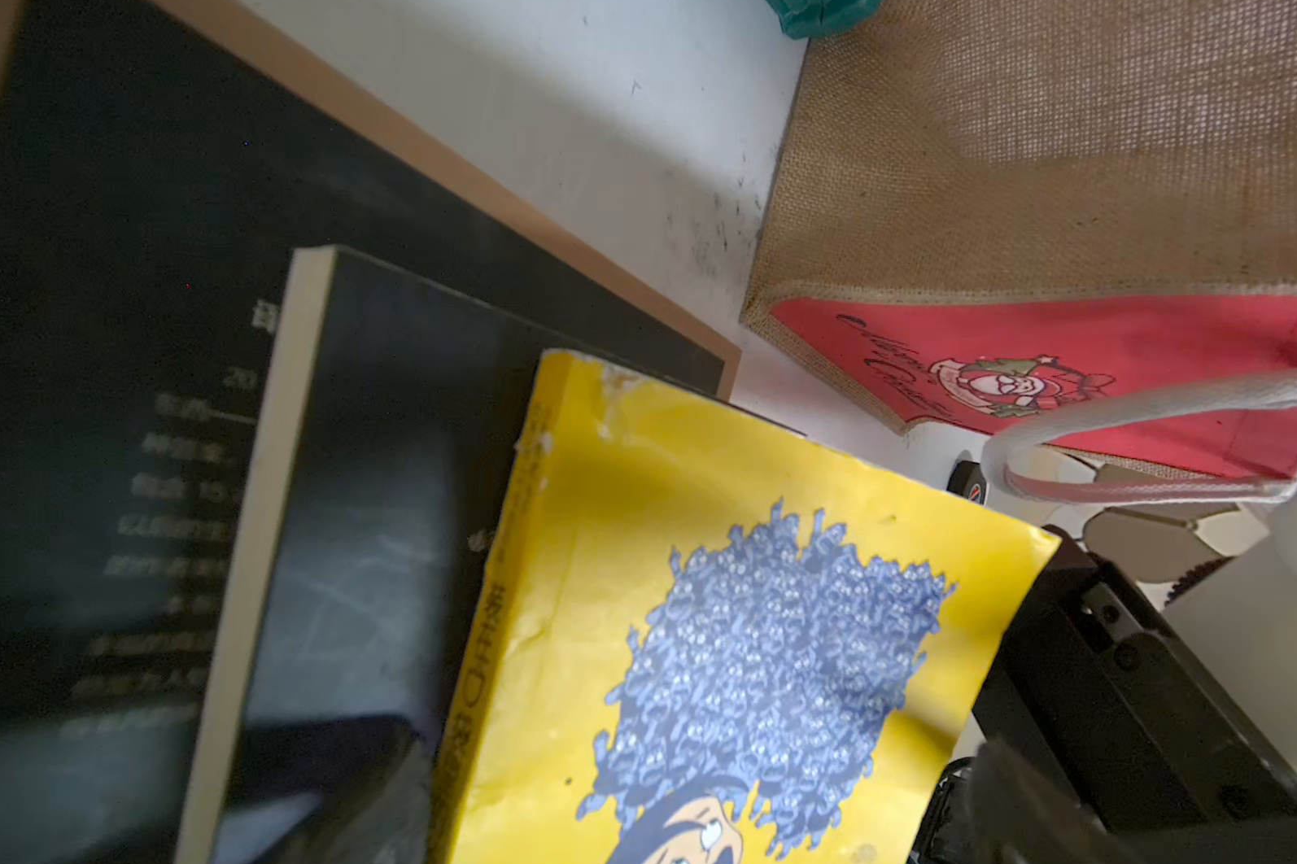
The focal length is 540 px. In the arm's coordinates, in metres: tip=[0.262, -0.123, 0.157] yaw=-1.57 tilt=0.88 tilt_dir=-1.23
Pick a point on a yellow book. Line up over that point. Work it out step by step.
Yellow book: pixel (747, 608)
Going straight down, the gripper lands at: (641, 731)
Gap right in the image: about 0.022 m
Gap up in the image: about 0.018 m
Image right, in the arm's axes = (cos(yaw), sin(yaw)) = (cos(-1.57), sin(-1.57)) = (0.001, -1.000)
Image up, in the arm's axes = (-sin(yaw), cos(yaw)) = (1.000, 0.001)
Move = gap right * image right + gap up * image up = 0.022 * (0.001, -1.000) + 0.018 * (1.000, 0.001) = (0.018, -0.022) m
Target = tip + move = (0.262, -0.123) + (0.018, -0.022) = (0.280, -0.145) m
Length of the move = sqrt(0.018^2 + (-0.022)^2) = 0.028 m
Already lined up (within 0.02 m)? 0.028 >= 0.02, so no
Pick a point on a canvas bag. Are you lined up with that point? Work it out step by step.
Canvas bag: pixel (1111, 188)
Going straight down, the gripper lands at: (641, 731)
Gap right in the image: about 0.233 m
Gap up in the image: about 0.126 m
Image right, in the arm's axes = (cos(yaw), sin(yaw)) = (cos(-1.57), sin(-1.57)) = (0.001, -1.000)
Image up, in the arm's axes = (-sin(yaw), cos(yaw)) = (1.000, 0.001)
Move = gap right * image right + gap up * image up = 0.233 * (0.001, -1.000) + 0.126 * (1.000, 0.001) = (0.126, -0.233) m
Target = tip + move = (0.262, -0.123) + (0.126, -0.233) = (0.388, -0.356) m
Length of the move = sqrt(0.126^2 + (-0.233)^2) = 0.265 m
Lined up (within 0.02 m)? 0.265 >= 0.02, so no
